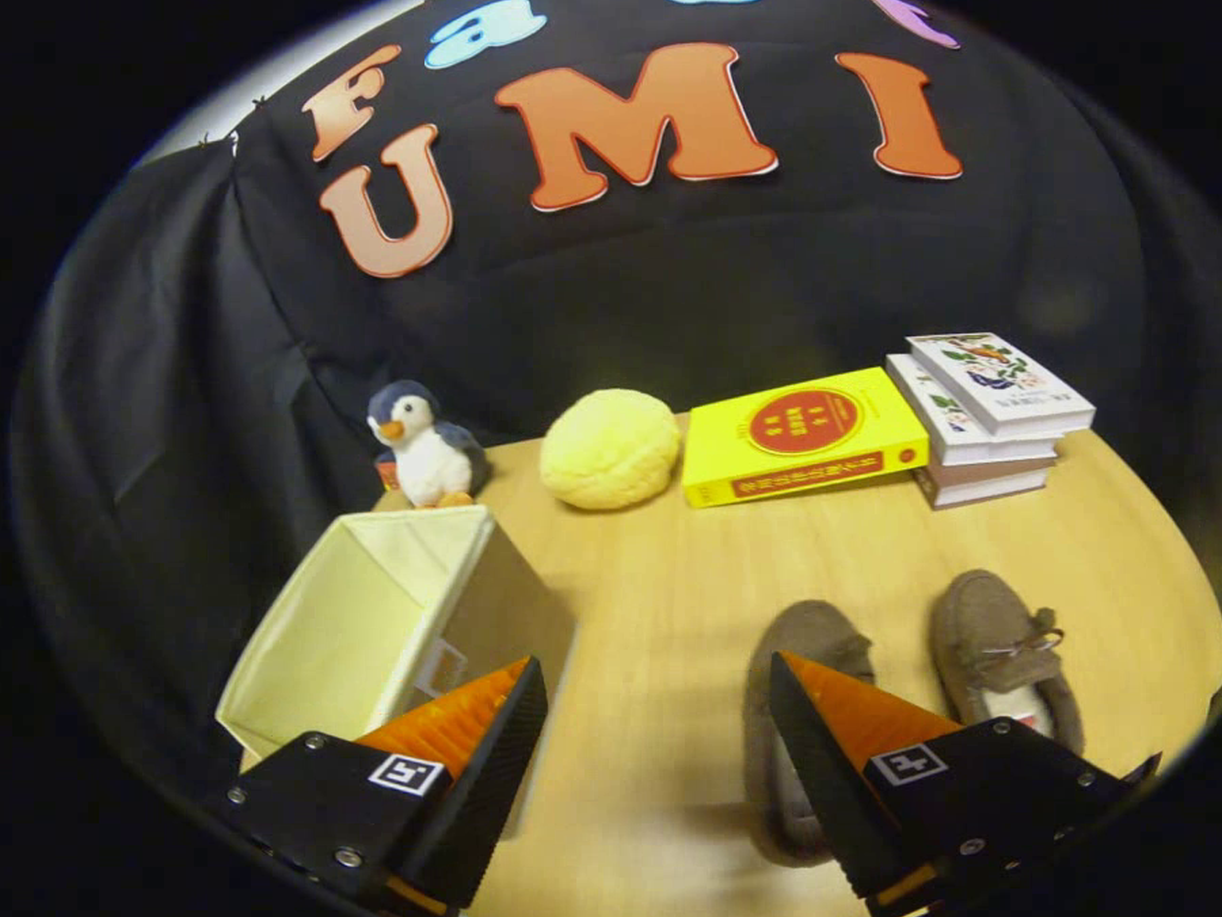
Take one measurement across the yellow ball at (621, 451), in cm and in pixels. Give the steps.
Real size ≈ 15.1 cm
Opposite edges: (542, 442), (677, 458)
Apparent size = √((677 - 542)² + (458 - 442)²) = 136 px
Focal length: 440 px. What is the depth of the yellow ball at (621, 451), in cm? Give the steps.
Distance from the camera = focal length · real size / apparent size = 440 · 15.1 / 136 = 48.9 cm
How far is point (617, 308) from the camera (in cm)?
63.4
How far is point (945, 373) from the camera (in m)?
0.444
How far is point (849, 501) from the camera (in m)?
0.445
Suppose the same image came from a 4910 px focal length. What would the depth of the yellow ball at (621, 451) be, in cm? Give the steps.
Distance from the camera = focal length · real size / apparent size = 4910 · 15.1 / 136 = 545.2 cm
